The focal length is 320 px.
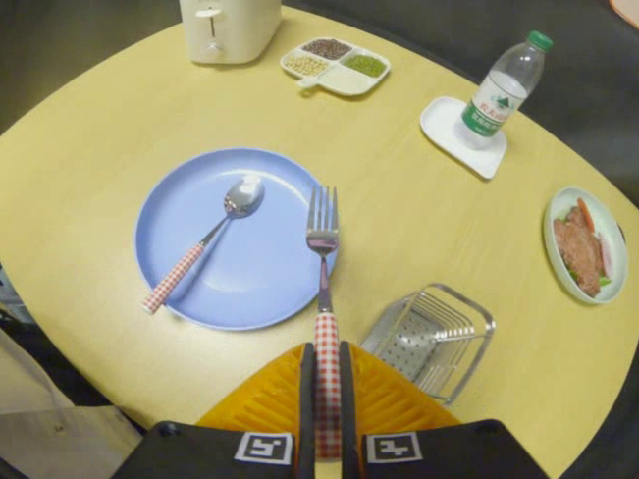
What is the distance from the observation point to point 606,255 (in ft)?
1.11

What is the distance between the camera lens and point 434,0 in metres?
0.43

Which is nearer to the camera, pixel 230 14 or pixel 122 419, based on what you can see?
pixel 122 419

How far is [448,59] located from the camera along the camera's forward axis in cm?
54.3

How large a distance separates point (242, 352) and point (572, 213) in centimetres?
48.6

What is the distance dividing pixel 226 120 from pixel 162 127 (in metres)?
0.10

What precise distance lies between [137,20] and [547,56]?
1.02 meters

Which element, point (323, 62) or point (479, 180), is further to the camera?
point (323, 62)

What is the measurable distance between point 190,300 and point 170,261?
0.177 feet

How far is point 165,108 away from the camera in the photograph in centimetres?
40.1

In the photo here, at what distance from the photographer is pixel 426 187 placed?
0.39m

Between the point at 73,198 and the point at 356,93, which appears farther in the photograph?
the point at 356,93

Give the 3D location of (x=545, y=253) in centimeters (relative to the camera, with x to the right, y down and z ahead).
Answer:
(31.3, 2.8, 36.9)

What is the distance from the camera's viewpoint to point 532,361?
30.5 cm

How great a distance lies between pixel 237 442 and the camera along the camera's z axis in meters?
0.07

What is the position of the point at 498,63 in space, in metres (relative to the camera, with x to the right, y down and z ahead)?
(0.228, -0.257, 0.305)

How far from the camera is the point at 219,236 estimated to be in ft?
1.07
